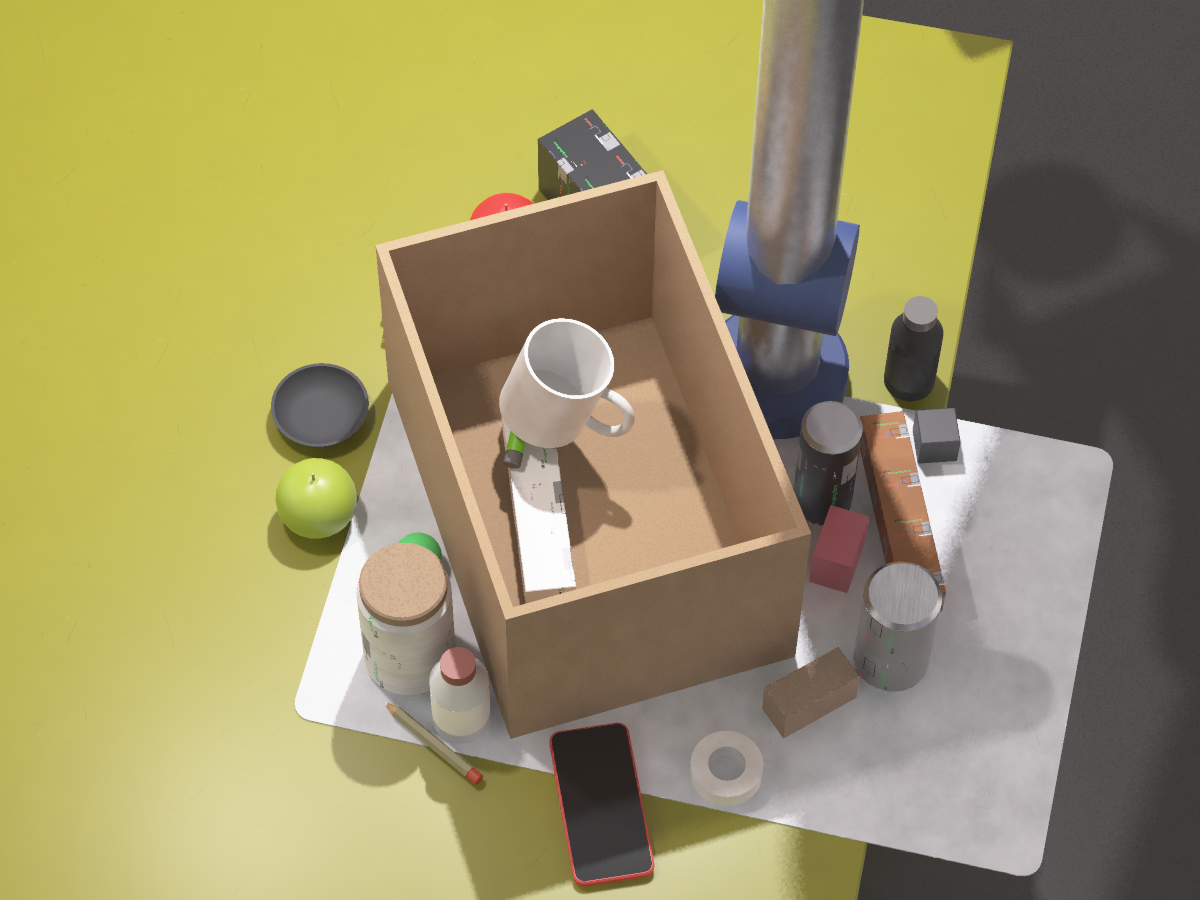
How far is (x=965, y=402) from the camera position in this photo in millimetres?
3747

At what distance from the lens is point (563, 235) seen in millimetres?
2842

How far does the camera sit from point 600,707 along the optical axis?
2.789 meters

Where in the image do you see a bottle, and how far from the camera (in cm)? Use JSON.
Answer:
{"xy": [460, 696], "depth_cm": 271.6}

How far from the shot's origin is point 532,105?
3.131 meters

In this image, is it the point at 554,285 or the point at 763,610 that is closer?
the point at 763,610

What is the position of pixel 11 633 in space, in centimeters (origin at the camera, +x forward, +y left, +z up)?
(283.5, 51.4, -16.0)

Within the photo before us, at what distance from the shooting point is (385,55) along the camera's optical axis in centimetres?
316.1

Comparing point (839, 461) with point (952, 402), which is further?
point (952, 402)

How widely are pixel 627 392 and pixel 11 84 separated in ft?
2.265

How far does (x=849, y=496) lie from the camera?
112.80 inches

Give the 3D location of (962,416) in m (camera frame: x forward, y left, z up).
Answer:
(3.737, -0.418, 0.039)

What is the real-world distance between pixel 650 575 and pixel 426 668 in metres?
0.254

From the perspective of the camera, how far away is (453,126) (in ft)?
10.228

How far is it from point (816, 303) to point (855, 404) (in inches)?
8.43

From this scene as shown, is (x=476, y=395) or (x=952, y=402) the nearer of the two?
(x=476, y=395)

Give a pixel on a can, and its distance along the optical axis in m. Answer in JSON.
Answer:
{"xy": [827, 459], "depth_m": 2.790}

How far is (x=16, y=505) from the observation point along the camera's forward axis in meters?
2.901

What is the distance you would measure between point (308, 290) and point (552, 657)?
522 mm
